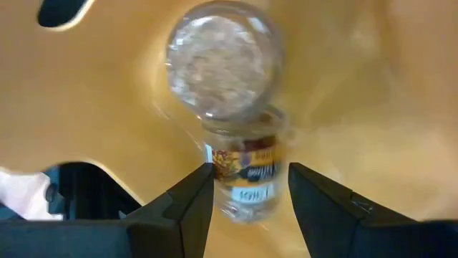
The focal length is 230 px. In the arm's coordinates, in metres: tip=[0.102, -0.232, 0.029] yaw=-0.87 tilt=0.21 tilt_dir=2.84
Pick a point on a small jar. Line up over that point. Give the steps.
Small jar: at (243, 178)
Spot straight below the gripper: (252, 171)
Offset right in the picture ≈ -0.003 m
Offset up in the picture ≈ -0.002 m
Picture right, in the arm's axes = (cos(yaw), sin(yaw)) = (cos(-0.87), sin(-0.87)) = (0.645, -0.764)
Picture up, in the arm's axes = (-sin(yaw), cos(yaw)) = (0.764, 0.645)
Move = offset right × picture right + offset up × picture up = -0.003 × (0.645, -0.764) + (-0.002) × (0.764, 0.645) = (-0.003, 0.001) m
Target = tip + move = (0.102, -0.232) + (-0.003, 0.001) = (0.099, -0.231) m
Distance to move = √((-0.003)² + 0.001²) = 0.003 m
Lined up before the move (within 0.02 m)? 0.003 < 0.02, so yes
